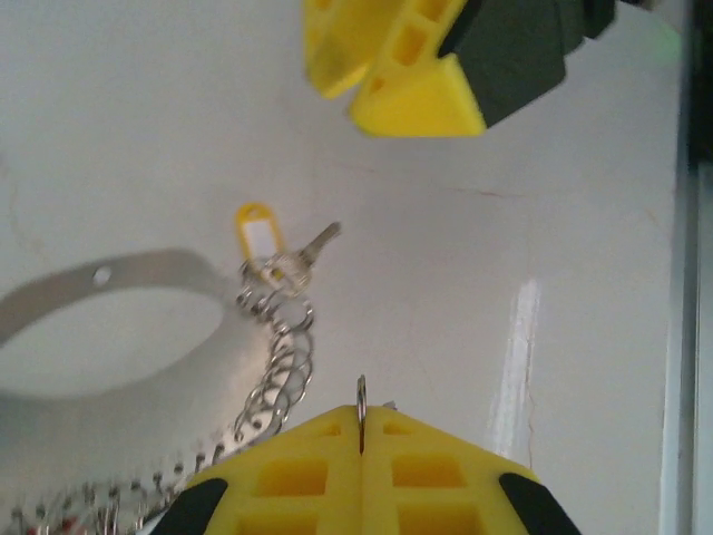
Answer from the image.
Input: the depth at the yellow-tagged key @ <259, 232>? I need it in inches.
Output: roughly 9.6 in
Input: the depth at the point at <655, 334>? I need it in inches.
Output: roughly 9.8 in
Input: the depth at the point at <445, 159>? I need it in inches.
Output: roughly 10.9 in
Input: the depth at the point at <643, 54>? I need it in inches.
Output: roughly 12.9 in
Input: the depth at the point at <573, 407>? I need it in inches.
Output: roughly 9.1 in
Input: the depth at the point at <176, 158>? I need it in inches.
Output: roughly 10.2 in
